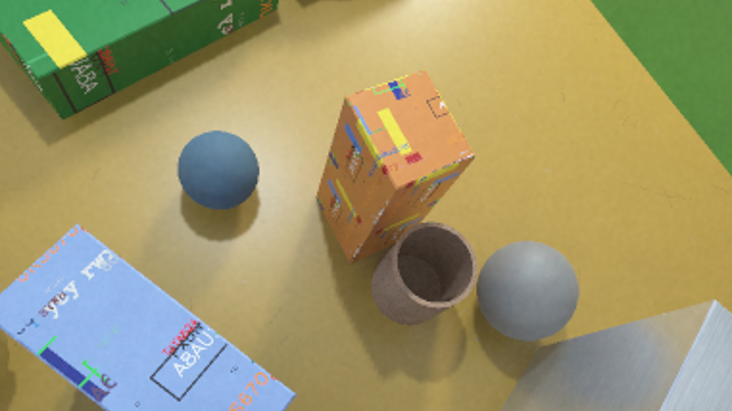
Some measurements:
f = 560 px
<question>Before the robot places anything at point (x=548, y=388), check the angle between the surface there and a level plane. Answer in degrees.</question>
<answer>roughly 90°</answer>
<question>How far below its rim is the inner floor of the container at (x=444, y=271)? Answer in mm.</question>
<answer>roughly 51 mm</answer>
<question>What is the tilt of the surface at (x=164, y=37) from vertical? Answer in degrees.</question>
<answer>roughly 0°</answer>
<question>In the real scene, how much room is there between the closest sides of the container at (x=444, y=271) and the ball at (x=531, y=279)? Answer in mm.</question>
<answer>roughly 12 mm</answer>
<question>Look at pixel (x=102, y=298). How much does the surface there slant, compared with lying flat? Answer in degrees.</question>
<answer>roughly 0°</answer>
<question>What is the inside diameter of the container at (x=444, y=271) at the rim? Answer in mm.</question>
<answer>roughly 40 mm</answer>
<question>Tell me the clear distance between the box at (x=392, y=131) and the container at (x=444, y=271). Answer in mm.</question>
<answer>roughly 5 mm</answer>
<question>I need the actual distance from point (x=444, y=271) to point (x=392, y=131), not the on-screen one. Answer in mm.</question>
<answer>roughly 117 mm</answer>
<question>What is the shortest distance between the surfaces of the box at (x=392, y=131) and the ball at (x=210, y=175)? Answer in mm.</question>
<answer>roughly 34 mm</answer>
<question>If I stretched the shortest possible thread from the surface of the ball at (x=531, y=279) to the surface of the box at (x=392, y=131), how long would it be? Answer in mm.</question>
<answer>roughly 44 mm</answer>
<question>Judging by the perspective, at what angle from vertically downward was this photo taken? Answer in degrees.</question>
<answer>roughly 24°</answer>
